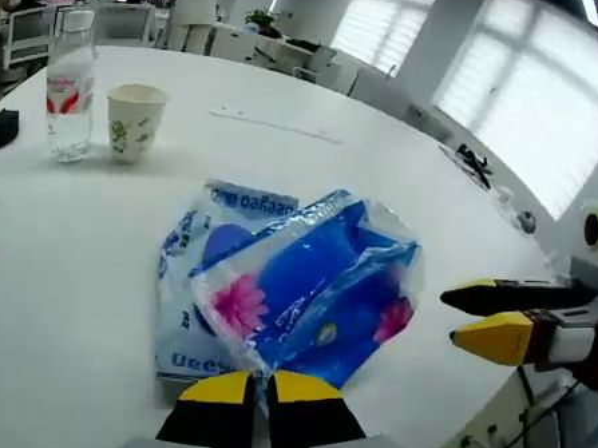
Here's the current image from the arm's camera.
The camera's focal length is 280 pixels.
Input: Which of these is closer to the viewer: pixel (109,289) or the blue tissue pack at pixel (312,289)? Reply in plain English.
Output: the blue tissue pack at pixel (312,289)
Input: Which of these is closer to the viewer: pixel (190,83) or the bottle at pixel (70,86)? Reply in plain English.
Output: the bottle at pixel (70,86)
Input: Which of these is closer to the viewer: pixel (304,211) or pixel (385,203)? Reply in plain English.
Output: pixel (304,211)
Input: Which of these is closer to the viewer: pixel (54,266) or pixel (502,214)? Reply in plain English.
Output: pixel (54,266)
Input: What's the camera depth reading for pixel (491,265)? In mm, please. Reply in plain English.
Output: It's 548 mm away.
